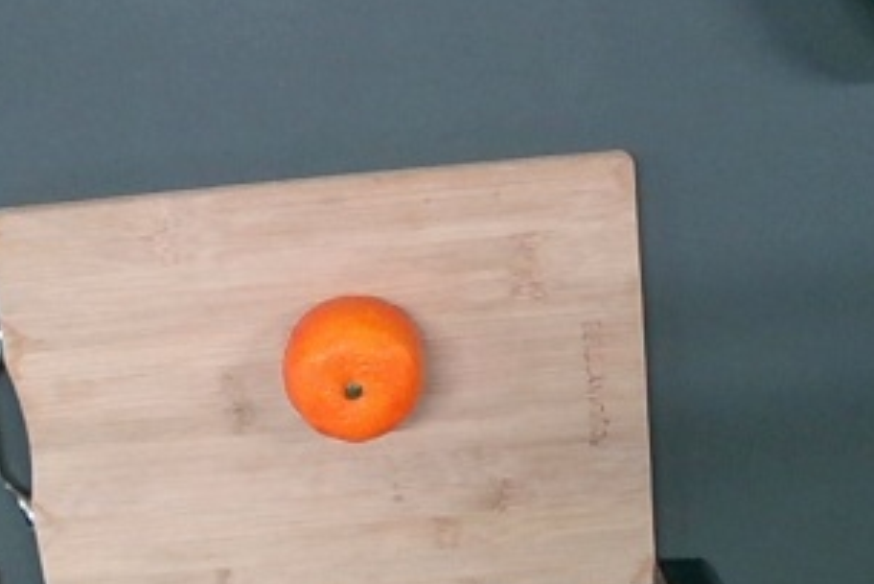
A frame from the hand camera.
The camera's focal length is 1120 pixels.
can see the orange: yes
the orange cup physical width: no orange cup in this image
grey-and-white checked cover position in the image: not in view
